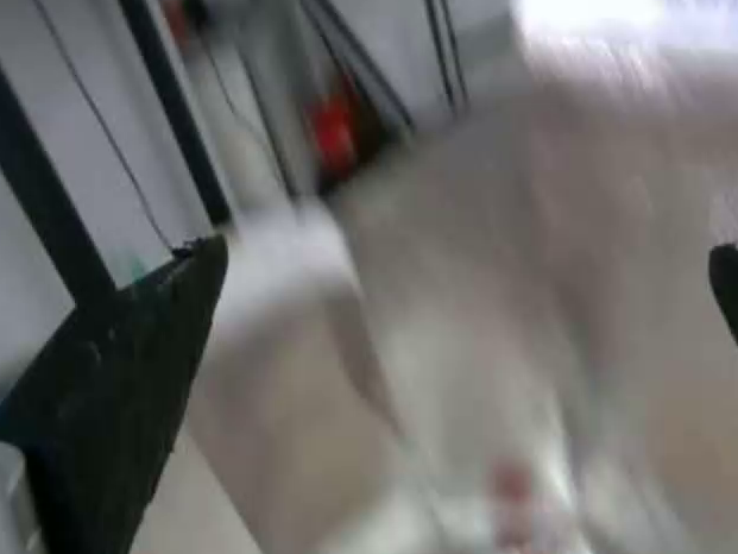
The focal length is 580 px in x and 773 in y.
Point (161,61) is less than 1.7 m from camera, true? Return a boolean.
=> true
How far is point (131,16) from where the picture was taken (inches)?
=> 46.4 in
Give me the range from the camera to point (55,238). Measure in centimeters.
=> 79.8 cm
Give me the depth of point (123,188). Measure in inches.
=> 44.8 in
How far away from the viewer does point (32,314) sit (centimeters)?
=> 85.3 cm
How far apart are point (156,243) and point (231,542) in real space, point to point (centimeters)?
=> 69.4 cm
